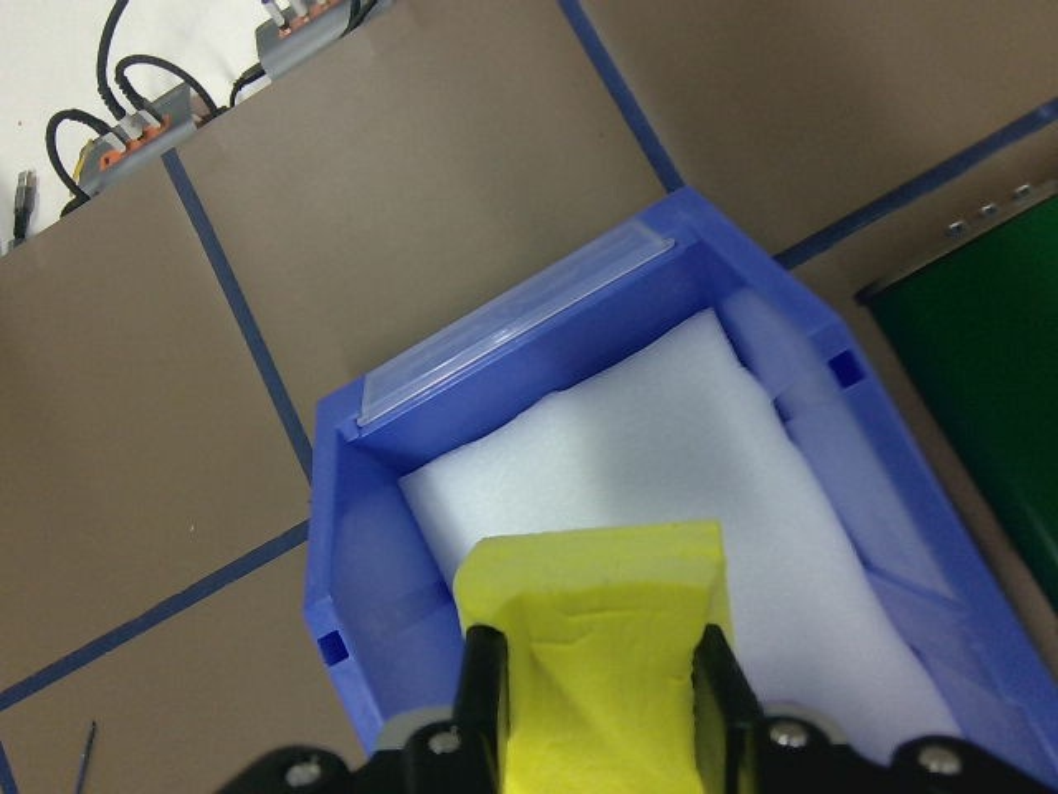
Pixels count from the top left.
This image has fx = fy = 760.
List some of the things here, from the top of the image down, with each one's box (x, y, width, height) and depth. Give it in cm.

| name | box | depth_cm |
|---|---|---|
| blue plastic bin | [306, 189, 752, 595] | 29.2 |
| green board | [868, 198, 190, 411] | 29.4 |
| white foam sheet | [402, 311, 557, 450] | 35.1 |

